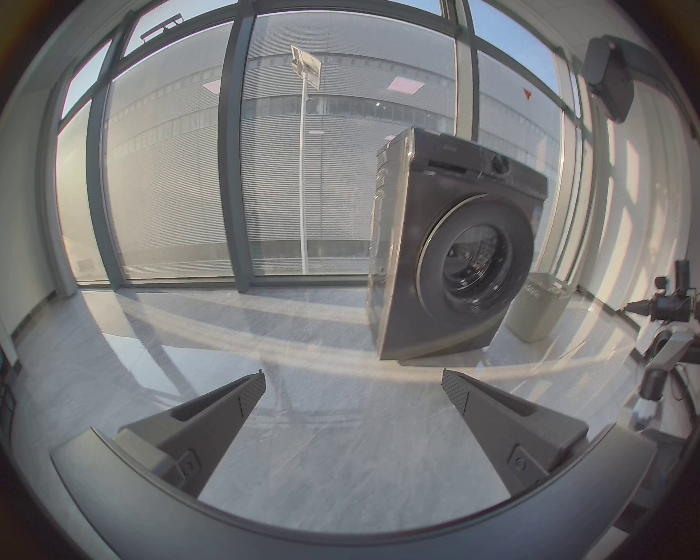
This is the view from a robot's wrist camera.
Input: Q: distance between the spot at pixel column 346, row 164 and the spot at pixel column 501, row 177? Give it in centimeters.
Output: Approx. 86.4 centimetres
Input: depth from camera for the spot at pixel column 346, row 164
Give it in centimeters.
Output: Approx. 103.4 centimetres
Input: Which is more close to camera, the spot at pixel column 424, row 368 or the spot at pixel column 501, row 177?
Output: The spot at pixel column 501, row 177
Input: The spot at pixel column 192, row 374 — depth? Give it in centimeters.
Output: Approx. 59.3 centimetres
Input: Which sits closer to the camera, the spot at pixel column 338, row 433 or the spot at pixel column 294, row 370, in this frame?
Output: The spot at pixel column 338, row 433
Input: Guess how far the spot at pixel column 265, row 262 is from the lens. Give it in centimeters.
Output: Approx. 126.8 centimetres
